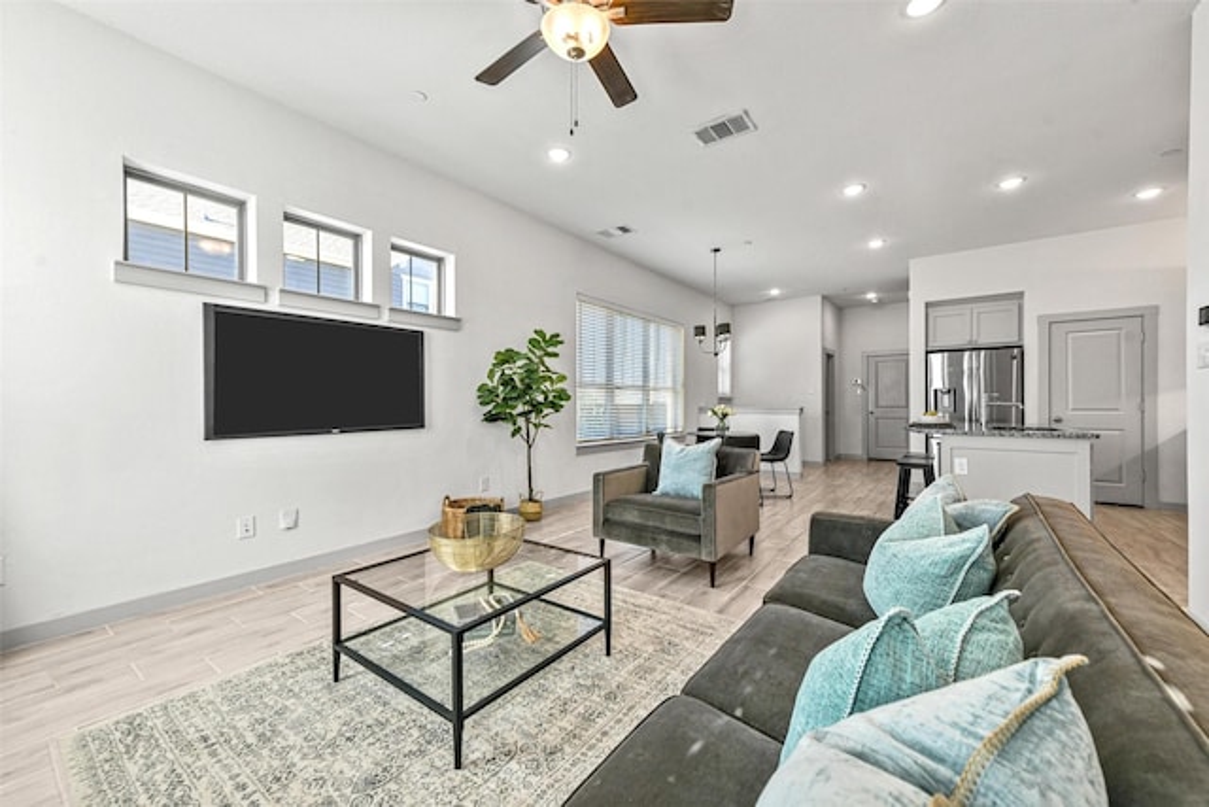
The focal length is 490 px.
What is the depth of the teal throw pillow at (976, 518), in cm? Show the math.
Edges: (946, 506), (1007, 523)
Physical size ≈ 21.3 cm
Size in pixels = sqrt((1007 - 946)^2 + (523 - 506)^2) = 63 px
Depth = focal length * physical size / size in pixels = 490 * 21.3 / 63 = 165.7 cm
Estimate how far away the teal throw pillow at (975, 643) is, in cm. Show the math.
Edges: (914, 626), (1020, 595)
Physical size ≈ 18.3 cm
Size in pixels = sqrt((1020 - 914)^2 + (626 - 595)^2) = 110 px
Depth = focal length * physical size / size in pixels = 490 * 18.3 / 110 = 81.5 cm
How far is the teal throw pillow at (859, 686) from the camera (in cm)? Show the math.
Edges: (781, 750), (937, 672)
Physical size ≈ 26.4 cm
Size in pixels = sqrt((937 - 781)^2 + (750 - 672)^2) = 174 px
Depth = focal length * physical size / size in pixels = 490 * 26.4 / 174 = 74.3 cm
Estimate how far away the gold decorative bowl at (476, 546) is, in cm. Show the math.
Edges: (429, 547), (524, 538)
Physical size ≈ 37.9 cm
Size in pixels = sqrt((524 - 429)^2 + (547 - 538)^2) = 95 px
Depth = focal length * physical size / size in pixels = 490 * 37.9 / 95 = 195.5 cm
